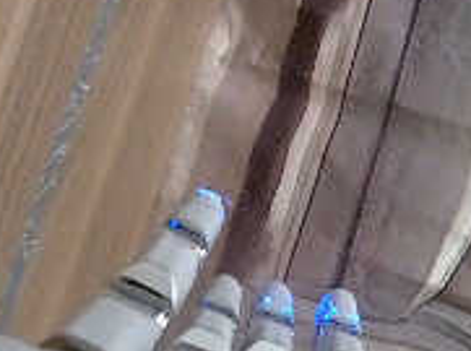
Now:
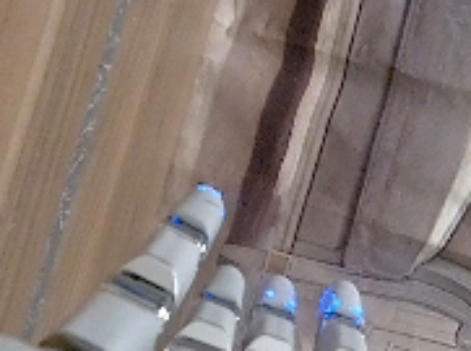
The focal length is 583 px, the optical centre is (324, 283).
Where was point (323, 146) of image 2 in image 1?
[319, 180]
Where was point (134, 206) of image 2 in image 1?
[113, 237]
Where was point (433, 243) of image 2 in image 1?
[432, 283]
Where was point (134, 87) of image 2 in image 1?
[115, 110]
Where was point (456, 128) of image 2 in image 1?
[457, 164]
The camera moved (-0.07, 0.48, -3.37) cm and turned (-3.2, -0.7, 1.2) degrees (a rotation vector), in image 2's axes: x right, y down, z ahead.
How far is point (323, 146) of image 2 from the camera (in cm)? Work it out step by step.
Same point in image 1: (319, 180)
Lens distortion: small, but non-square pixels can throw off triangulation
Depth ≈ 58.5 cm
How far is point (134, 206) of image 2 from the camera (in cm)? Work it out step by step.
Same point in image 1: (113, 237)
Lens distortion: small, but non-square pixels can throw off triangulation
Depth ≈ 51.2 cm
